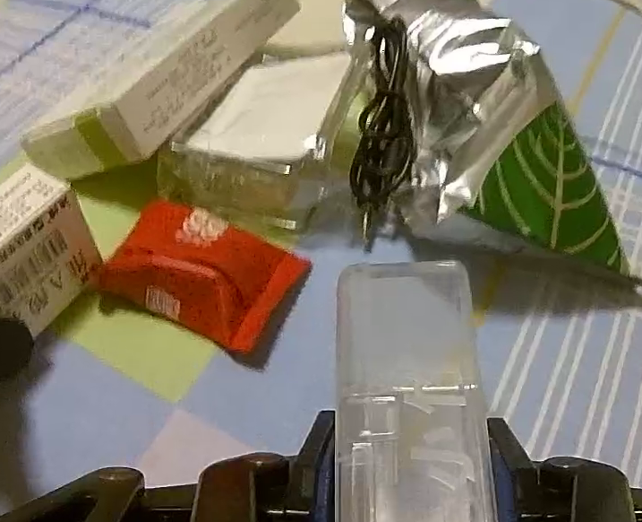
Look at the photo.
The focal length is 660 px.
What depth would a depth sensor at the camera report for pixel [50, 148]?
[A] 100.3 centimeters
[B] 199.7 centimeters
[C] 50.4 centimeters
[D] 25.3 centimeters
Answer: D
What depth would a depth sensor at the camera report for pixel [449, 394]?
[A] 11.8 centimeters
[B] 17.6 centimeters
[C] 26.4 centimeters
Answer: A
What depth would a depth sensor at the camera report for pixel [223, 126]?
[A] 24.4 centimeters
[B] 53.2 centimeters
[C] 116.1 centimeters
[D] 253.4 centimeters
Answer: A
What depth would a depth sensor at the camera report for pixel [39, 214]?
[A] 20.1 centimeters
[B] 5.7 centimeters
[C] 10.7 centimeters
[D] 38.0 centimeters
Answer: A
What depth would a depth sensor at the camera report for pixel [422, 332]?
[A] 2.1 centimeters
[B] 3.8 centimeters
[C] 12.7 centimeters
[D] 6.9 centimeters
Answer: C
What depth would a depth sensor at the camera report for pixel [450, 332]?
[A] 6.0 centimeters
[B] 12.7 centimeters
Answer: B
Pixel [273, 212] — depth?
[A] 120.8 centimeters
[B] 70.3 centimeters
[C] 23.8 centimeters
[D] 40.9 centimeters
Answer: C
